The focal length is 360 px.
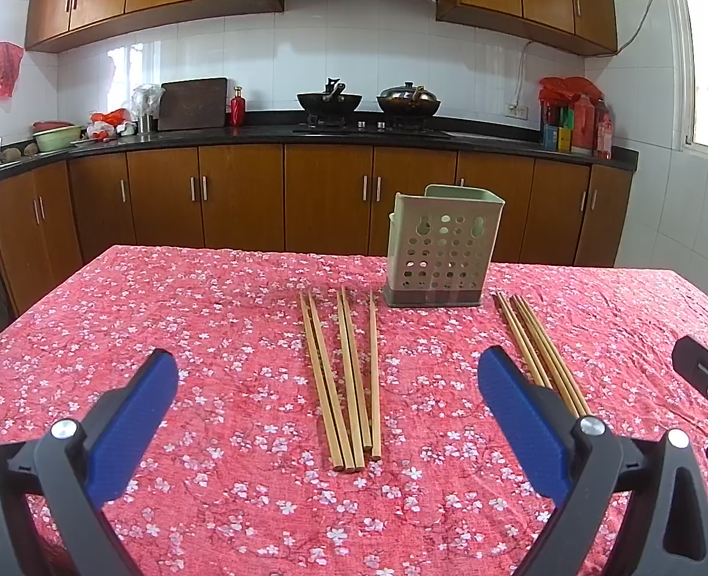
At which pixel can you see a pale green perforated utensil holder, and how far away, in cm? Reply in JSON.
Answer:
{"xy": [440, 247], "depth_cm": 42.9}

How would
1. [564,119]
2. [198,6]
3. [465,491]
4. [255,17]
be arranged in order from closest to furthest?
[465,491] < [198,6] < [255,17] < [564,119]

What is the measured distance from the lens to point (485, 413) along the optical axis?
0.30m

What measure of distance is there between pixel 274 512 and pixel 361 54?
214.3 centimetres

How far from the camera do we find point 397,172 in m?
1.52

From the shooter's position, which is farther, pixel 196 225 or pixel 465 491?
pixel 196 225

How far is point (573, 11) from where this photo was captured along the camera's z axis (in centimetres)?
132.7

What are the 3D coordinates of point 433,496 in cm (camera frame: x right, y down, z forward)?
(5.9, 15.0, 22.4)

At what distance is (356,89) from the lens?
1849 mm

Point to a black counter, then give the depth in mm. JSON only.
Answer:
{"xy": [331, 132], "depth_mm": 1497}

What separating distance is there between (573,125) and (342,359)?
2153mm

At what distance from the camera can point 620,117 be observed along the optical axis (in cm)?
159.9

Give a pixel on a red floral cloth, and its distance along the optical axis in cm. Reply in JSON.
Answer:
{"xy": [226, 338], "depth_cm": 37.4}

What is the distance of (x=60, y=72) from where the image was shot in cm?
153.6

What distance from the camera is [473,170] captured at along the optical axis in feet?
5.06

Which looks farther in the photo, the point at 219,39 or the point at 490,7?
the point at 219,39

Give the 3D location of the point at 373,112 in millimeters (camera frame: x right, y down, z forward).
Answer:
(124, -1006, 1916)

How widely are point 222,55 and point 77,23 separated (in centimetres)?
95.2

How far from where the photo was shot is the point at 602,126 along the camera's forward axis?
156.5 centimetres

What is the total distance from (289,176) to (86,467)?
1.54 meters
